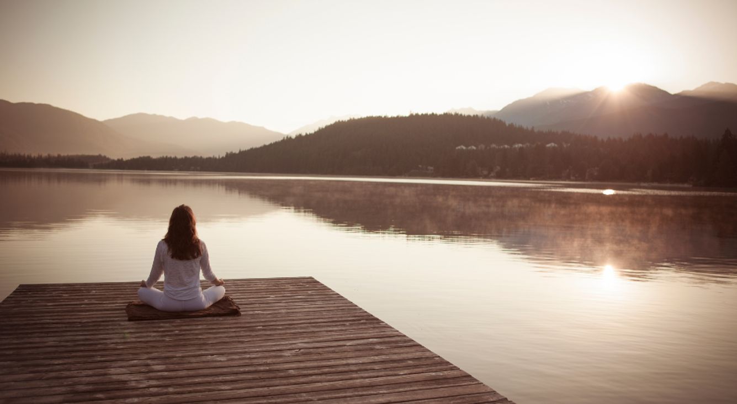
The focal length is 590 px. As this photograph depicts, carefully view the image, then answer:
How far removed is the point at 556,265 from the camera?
72.4 feet

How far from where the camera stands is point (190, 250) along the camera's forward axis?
30.8 feet

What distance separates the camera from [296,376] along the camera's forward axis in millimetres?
7207

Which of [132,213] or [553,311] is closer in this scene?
[553,311]

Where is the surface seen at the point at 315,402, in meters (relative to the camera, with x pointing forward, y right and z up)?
(6.45, -0.57, -2.17)

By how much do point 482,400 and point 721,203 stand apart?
74342 millimetres

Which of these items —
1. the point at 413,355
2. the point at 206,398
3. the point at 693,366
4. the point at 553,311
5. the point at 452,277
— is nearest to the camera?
the point at 206,398

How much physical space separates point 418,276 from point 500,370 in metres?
8.91

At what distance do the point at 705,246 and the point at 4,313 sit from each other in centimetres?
2915

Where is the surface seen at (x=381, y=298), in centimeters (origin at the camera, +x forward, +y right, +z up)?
(1550, 33, -252)

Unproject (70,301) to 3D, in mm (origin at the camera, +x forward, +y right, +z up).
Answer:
(11102, -5570, -1857)

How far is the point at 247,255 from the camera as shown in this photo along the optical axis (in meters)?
22.6

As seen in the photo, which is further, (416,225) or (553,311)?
(416,225)

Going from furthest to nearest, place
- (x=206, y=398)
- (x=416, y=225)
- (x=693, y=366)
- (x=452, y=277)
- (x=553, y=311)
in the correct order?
(x=416, y=225)
(x=452, y=277)
(x=553, y=311)
(x=693, y=366)
(x=206, y=398)

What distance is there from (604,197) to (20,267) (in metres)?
73.8

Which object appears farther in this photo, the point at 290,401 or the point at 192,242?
the point at 192,242

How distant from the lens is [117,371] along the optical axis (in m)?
7.25

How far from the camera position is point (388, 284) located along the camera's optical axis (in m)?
17.5

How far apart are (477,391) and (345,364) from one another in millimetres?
1755

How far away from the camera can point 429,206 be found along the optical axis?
51844 millimetres

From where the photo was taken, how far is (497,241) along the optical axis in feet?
94.0

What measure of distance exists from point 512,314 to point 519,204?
45.6m

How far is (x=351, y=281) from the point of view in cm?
1780
